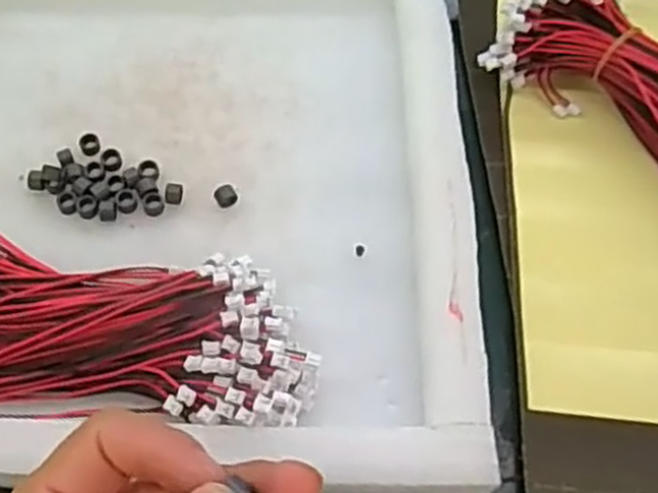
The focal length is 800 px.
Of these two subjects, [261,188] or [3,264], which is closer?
[3,264]

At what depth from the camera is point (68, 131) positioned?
1.288 feet

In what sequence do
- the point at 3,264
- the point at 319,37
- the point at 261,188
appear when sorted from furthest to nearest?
the point at 319,37
the point at 261,188
the point at 3,264

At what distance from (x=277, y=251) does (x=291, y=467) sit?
6.35 inches

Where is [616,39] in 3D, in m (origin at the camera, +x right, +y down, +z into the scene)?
(0.137, -0.101, 0.401)

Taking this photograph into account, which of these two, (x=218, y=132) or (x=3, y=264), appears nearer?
(x=3, y=264)

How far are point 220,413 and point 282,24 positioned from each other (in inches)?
8.63

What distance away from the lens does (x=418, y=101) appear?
39.1 centimetres

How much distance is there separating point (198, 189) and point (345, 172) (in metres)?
0.071

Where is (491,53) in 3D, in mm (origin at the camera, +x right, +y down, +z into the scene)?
(82, -100, 417)

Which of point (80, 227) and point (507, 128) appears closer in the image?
point (80, 227)

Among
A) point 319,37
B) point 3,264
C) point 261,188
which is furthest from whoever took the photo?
point 319,37

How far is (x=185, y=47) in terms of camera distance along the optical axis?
1.379 ft

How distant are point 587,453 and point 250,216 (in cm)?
17.3

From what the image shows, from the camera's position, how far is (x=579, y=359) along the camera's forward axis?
1.206 ft

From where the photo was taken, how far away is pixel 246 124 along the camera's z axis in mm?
404

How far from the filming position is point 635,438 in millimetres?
357

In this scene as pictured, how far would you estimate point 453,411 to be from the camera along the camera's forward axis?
12.88 inches

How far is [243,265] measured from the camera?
0.354 meters

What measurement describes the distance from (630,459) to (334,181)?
0.552ft

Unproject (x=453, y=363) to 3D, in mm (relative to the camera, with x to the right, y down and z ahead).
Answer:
(47, 45, 334)

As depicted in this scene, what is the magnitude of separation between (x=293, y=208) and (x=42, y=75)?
0.156 metres

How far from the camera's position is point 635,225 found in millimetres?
399
